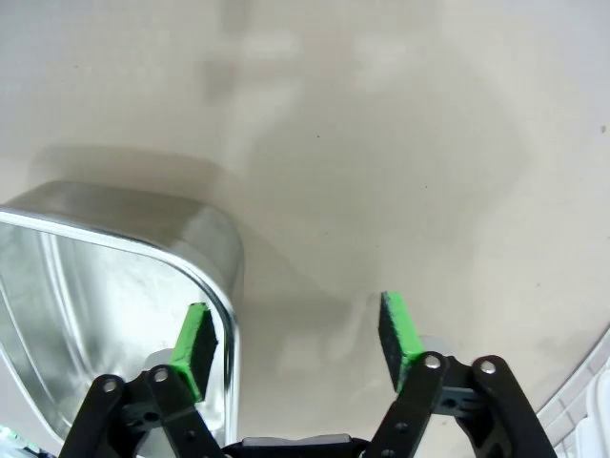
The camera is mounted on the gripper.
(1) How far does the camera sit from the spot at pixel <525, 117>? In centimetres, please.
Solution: It's roughly 11.6 centimetres from the lens.
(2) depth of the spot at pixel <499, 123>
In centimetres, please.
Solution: The depth is 11.8 centimetres.
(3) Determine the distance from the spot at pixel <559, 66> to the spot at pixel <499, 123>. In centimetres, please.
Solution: Approximately 4.0 centimetres.
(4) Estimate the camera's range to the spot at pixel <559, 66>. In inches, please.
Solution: Its depth is about 4.1 inches.
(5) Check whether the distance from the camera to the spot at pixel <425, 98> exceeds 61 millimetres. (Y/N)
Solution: Y.
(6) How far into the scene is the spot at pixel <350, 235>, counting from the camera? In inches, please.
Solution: Somewhere near 5.6 inches.
